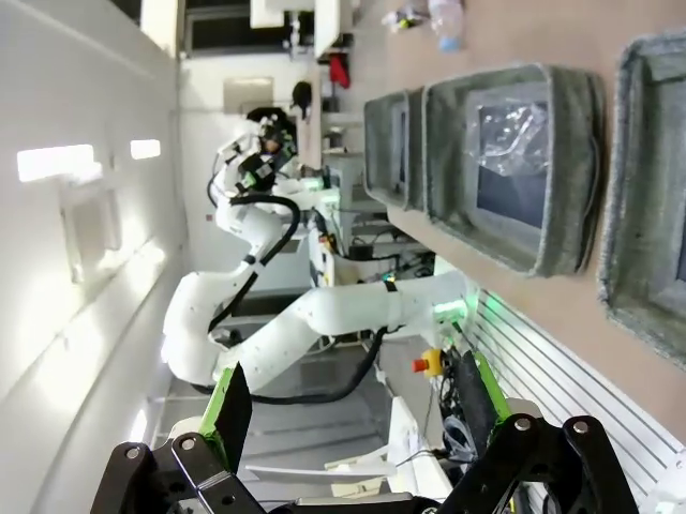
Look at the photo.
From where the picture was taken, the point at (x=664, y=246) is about 25 cm away.
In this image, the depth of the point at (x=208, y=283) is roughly 91 cm.
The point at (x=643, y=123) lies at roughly 23 cm from the camera.
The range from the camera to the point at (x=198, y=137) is 525 cm.
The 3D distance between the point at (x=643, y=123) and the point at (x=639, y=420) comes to 41 cm.
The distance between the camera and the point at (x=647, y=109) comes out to 23 cm.
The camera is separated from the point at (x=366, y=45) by 338 cm.
